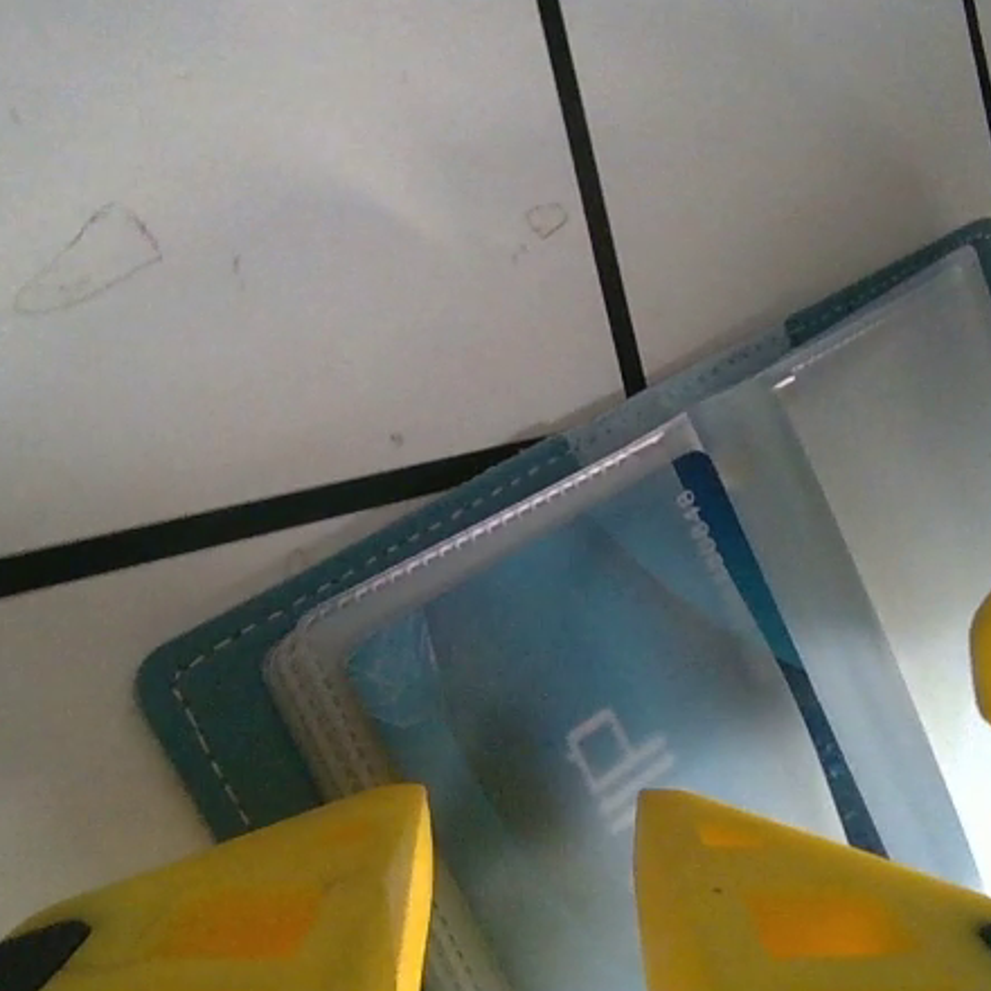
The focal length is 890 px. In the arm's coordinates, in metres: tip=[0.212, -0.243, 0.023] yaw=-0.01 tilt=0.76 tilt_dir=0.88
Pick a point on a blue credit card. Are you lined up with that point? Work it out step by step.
Blue credit card: at (613, 661)
Spot straight below the gripper: (488, 814)
Gap right in the image ≈ 0.016 m
Gap up in the image ≈ 0.017 m
Image right, in the arm's axes = (cos(yaw), sin(yaw)) = (cos(-0.01), sin(-0.01)) = (1.000, -0.010)
Image up, in the arm's axes = (-sin(yaw), cos(yaw)) = (0.010, 1.000)
Move = gap right * image right + gap up * image up = 0.016 * (1.000, -0.010) + 0.017 * (0.010, 1.000) = (0.016, 0.017) m
New position = tip + move = (0.212, -0.243) + (0.016, 0.017) = (0.228, -0.226) m
Distance to move = sqrt(0.016^2 + 0.017^2) = 0.023 m
Lined up (within 0.02 m)? 0.023 >= 0.02, so no
